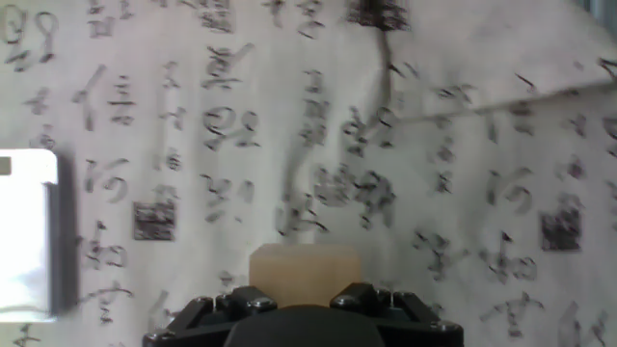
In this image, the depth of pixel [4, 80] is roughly 26.6 cm.
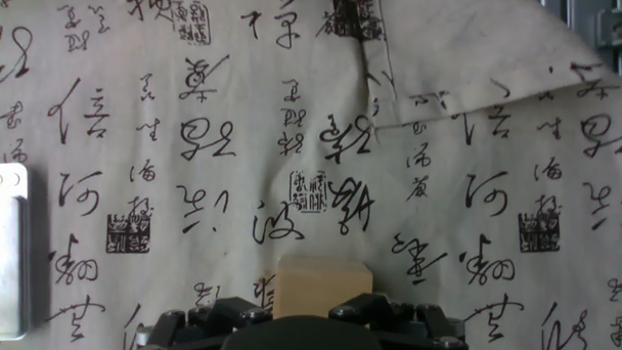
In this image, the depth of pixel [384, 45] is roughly 34.6 cm.
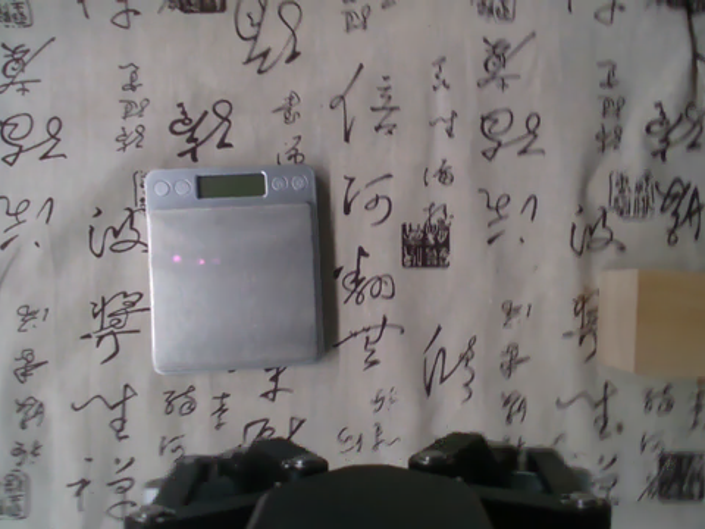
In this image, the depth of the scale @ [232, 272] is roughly 40.8 cm.
